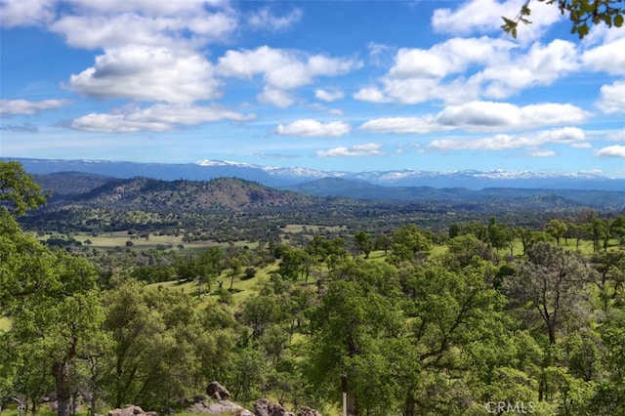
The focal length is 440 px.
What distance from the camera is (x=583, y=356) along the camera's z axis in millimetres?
30484

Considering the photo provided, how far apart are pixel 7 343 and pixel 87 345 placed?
34.9 feet

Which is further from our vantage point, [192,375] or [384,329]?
[192,375]

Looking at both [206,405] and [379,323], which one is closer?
[379,323]

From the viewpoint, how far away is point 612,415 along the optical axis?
59.2ft

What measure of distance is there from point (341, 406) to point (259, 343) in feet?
114

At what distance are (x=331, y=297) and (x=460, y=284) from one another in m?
9.60

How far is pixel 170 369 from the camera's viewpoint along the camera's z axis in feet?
118

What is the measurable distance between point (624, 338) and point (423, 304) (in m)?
11.6

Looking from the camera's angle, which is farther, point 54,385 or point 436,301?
point 54,385

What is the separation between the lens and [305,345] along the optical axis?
3538 cm

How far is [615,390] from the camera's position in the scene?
19.5 m

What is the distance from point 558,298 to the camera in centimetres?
4388

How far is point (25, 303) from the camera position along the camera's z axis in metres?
20.9

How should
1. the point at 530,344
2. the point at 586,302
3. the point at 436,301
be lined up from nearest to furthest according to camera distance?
the point at 436,301
the point at 530,344
the point at 586,302

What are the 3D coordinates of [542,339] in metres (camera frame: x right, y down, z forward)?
(22.26, 12.72, 42.50)

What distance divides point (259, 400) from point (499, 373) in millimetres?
17159

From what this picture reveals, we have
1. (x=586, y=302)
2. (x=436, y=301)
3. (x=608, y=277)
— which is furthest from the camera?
(x=608, y=277)

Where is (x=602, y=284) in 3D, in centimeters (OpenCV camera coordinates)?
(4897, 1297, 7425)

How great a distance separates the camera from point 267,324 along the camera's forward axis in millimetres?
75125

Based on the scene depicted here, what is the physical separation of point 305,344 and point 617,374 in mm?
21508

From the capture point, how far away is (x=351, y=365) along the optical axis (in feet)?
89.7

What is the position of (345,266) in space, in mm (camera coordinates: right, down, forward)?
(5845, 10382, 78438)
